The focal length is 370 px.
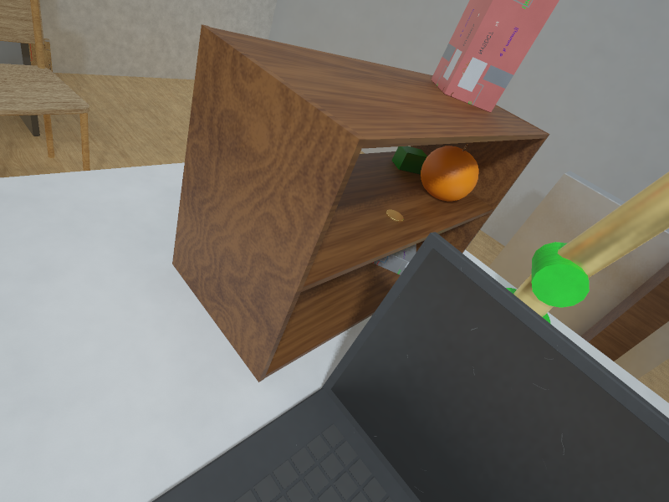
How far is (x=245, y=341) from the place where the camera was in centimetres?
37.3

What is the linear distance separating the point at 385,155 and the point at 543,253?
0.29 metres

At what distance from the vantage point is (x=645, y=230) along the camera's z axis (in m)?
0.46

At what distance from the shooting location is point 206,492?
0.910 feet

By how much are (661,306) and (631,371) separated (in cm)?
49.1

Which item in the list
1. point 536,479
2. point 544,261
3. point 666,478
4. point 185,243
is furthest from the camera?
point 544,261

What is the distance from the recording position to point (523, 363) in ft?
0.83

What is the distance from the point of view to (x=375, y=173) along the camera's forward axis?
0.54m

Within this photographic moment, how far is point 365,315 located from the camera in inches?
19.47

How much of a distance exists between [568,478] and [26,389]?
0.41m

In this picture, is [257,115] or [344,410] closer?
[257,115]

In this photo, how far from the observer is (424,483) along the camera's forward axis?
314 millimetres

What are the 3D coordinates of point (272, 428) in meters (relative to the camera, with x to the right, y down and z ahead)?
(-0.056, 0.160, 0.331)

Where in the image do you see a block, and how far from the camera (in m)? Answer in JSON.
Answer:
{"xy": [409, 159], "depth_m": 0.573}

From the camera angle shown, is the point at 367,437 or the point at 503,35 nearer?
the point at 367,437

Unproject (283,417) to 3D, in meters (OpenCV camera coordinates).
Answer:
(-0.048, 0.155, 0.343)

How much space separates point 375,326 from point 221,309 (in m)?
0.17

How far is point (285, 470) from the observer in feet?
1.01
